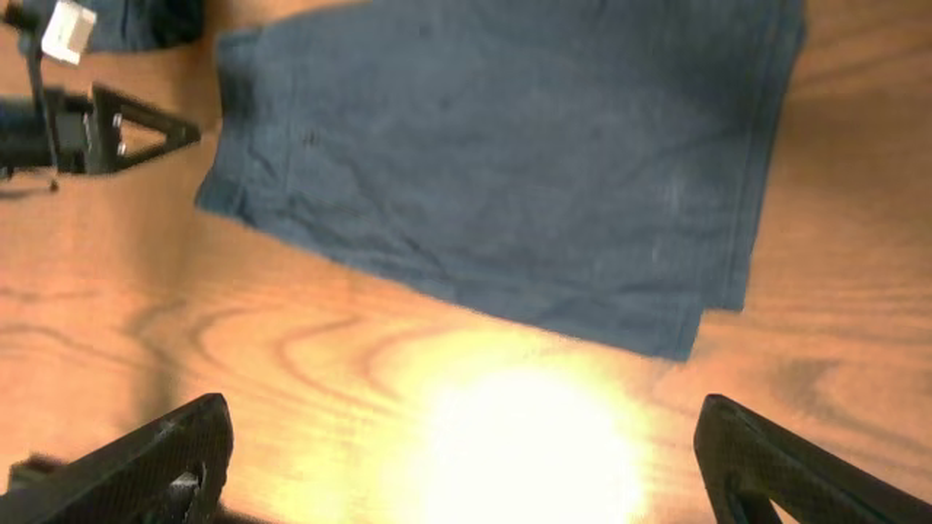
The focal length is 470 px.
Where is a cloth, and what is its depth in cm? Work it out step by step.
Position in the image: (503, 147)
Endpoints: (223, 110), (763, 183)
Size in the image = √((763 - 223)² + (183 - 110)²) = 545 px
Physical size ≈ 49.1 cm
Distance from the camera = focal length × physical size / size in the image = 470 × 49.1 / 545 = 42.3 cm
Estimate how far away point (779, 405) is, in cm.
31.2
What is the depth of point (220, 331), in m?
0.487
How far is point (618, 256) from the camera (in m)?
0.354
